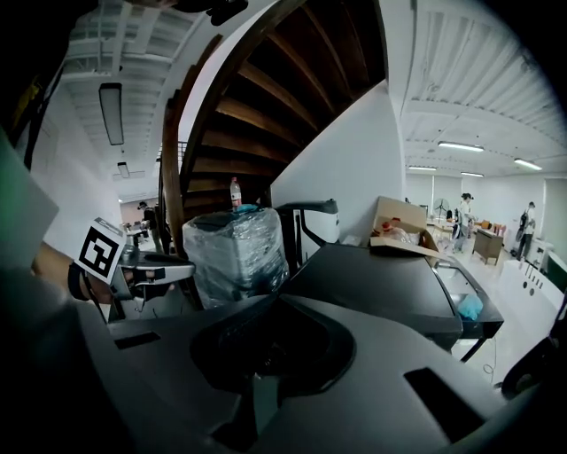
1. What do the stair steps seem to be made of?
The stair steps seem to be made of wood.
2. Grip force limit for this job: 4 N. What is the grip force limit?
The grip force limit is 4 N.
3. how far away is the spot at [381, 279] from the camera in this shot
41.4 cm.
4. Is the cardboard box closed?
No, it's open.
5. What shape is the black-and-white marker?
Square.
